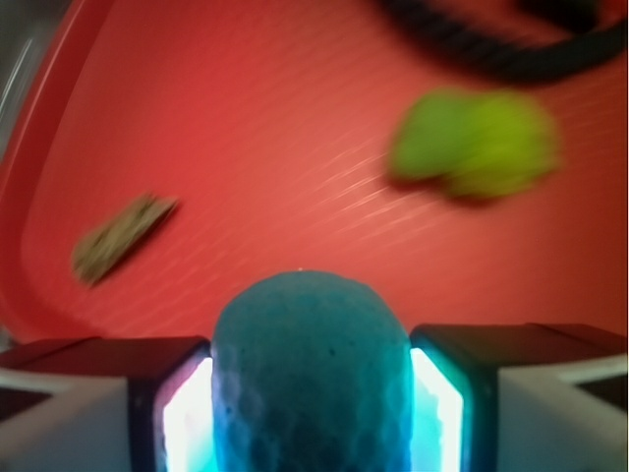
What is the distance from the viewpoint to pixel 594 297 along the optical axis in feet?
0.478

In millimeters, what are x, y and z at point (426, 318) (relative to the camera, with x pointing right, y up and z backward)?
(62, -37, -156)

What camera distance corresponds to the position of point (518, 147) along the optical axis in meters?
0.121

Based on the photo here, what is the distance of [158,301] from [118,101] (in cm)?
11.9

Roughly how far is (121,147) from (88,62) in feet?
0.208

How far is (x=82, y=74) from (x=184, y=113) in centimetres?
7.7

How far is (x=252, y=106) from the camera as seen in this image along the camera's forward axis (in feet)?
0.570

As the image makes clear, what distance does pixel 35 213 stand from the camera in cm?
18.3

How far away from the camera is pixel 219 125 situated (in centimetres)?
17.5

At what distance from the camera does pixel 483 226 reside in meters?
0.155

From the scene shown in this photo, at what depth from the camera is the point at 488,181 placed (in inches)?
5.10

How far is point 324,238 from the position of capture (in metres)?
0.164

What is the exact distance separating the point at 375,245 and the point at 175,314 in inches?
4.32

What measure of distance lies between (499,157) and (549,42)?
0.295 ft

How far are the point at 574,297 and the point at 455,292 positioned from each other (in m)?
0.059

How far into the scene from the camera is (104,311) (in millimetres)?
174

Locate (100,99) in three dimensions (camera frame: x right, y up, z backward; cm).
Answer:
(-11.8, 8.4, -18.5)

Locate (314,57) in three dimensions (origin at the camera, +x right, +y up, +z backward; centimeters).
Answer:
(0.8, 9.9, -17.2)
